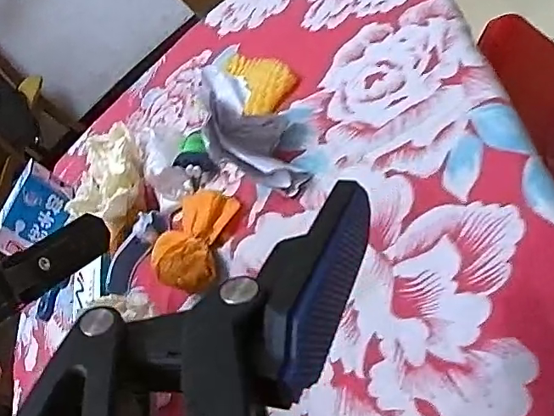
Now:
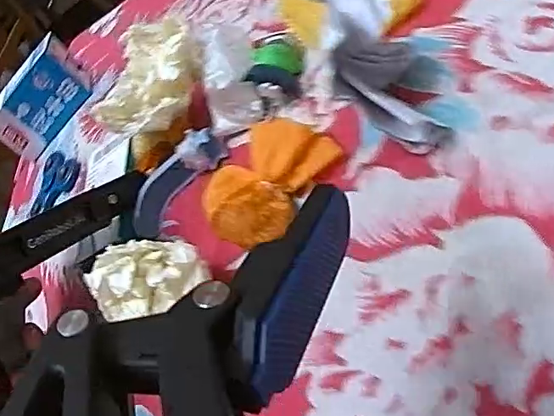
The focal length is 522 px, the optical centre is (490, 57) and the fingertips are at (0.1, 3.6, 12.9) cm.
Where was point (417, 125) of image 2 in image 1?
[278, 174]
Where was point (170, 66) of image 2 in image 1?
[119, 163]
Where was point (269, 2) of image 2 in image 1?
[195, 103]
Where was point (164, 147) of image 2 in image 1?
[125, 229]
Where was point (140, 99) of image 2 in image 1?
[100, 193]
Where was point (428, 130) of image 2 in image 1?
[290, 177]
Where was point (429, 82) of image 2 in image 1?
[299, 142]
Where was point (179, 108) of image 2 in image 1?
[131, 196]
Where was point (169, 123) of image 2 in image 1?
[126, 210]
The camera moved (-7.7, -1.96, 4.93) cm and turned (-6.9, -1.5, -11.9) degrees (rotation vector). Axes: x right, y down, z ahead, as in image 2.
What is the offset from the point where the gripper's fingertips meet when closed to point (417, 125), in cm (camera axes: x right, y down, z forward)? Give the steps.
Same point in image 1: (278, 174)
Lens distortion: too large to triangulate
Depth by eye ~ 20.1 cm
Right of the camera = (x - centre x) * depth / focal length = (417 - 490) * 20.1 / 522 = -2.8 cm
Down from the camera = (y - centre y) * depth / focal length = (125 - 57) * 20.1 / 522 = 2.6 cm
From the fingertips = (right, down, depth) - fingertips = (-2.8, 2.6, 20.1) - (0.1, 3.6, 12.9) = (-2.9, -1.0, 7.2) cm
Is that point where the fingertips would close? no
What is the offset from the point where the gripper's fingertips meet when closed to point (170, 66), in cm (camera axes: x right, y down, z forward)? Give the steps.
Same point in image 1: (119, 163)
Lens distortion: too large to triangulate
Depth by eye ~ 24.3 cm
Right of the camera ~ -17.3 cm
Down from the camera ~ 0.5 cm
From the fingertips = (right, down, depth) - fingertips = (-17.3, 0.5, 24.3) - (0.1, 3.6, 12.9) = (-17.4, -3.1, 11.4) cm
Is that point where the fingertips would close? no
